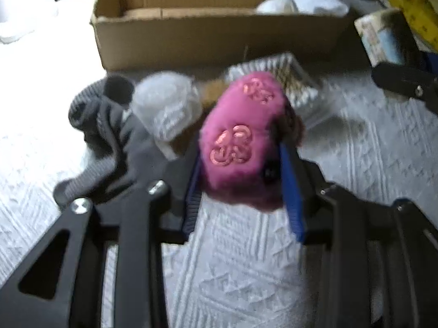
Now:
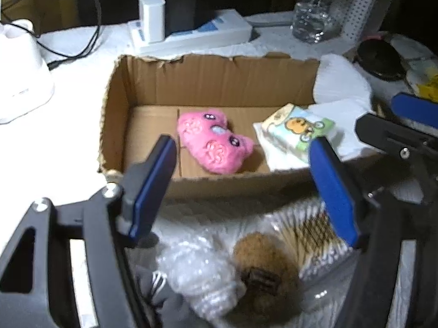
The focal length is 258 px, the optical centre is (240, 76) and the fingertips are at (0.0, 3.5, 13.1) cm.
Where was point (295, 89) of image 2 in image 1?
out of view
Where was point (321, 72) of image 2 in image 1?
out of view
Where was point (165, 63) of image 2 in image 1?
out of view
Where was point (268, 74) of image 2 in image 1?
out of view
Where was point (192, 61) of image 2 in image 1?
out of view
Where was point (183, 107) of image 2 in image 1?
[166, 8]
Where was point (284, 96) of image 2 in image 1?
out of view
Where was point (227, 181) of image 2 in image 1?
[194, 22]
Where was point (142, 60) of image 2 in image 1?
out of view
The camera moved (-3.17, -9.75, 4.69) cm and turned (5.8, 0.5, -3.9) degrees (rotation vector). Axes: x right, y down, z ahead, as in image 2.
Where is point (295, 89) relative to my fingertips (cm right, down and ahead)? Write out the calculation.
Same point in image 1: out of view, so can't triangulate
Estimated depth: about 30.3 cm
Right of the camera: about 6.6 cm
Down from the camera: about 1.6 cm
Offset = (right, down, depth) - fingertips = (6.6, 1.6, 30.3) - (0.0, 3.5, 13.1) = (6.6, -1.9, 17.2) cm
Between the fingers? no
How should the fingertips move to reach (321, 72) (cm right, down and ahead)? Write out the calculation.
Same point in image 1: out of view, so can't triangulate
Estimated depth: about 29.2 cm
Right of the camera: about 9.5 cm
Down from the camera: about -0.5 cm
Offset = (right, down, depth) - fingertips = (9.5, -0.5, 29.2) - (0.0, 3.5, 13.1) = (9.5, -4.0, 16.1) cm
Between the fingers? no
